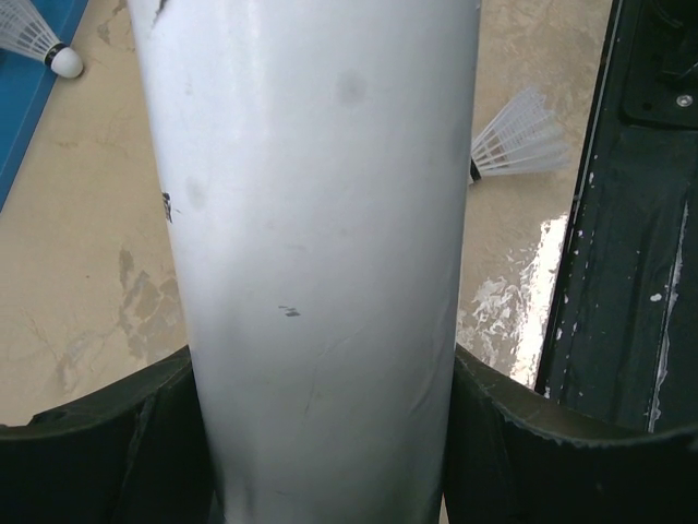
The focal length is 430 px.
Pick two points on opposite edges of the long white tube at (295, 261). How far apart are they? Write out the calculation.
True span ~ 5.4 cm
Edge pixels: (176, 261), (459, 261)
Span in pixels = 459 - 176 = 283 px
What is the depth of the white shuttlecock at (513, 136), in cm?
28.3
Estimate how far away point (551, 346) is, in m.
0.28
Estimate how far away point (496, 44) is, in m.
0.34
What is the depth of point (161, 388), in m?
0.09
